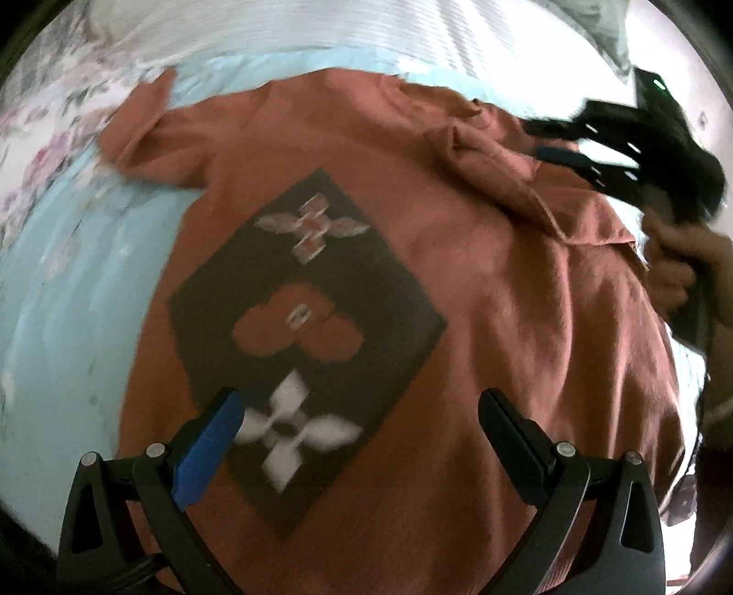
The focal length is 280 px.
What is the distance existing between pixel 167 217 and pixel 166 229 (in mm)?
16

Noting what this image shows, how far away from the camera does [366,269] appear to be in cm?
18.4

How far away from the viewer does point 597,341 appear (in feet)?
0.589

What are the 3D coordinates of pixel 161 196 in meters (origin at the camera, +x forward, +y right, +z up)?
(0.201, -0.187, 0.105)

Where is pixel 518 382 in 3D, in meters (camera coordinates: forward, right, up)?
(0.160, 0.103, -0.049)

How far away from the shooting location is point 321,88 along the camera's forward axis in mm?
269

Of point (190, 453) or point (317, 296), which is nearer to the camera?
point (190, 453)

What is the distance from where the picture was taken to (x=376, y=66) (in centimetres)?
33.1

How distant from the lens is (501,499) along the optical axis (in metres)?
0.125

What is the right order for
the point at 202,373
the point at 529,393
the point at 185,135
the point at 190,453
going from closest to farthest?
1. the point at 190,453
2. the point at 202,373
3. the point at 529,393
4. the point at 185,135

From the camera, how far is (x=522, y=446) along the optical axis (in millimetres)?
70

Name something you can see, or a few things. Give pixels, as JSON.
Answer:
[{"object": "light blue bedsheet", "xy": [83, 283]}]

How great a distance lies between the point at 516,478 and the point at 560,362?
14.3 cm

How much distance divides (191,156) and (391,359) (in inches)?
9.94

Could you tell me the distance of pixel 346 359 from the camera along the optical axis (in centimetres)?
15.5

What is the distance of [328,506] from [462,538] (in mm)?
79

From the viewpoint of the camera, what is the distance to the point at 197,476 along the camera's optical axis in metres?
0.064

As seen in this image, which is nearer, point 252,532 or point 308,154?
point 252,532
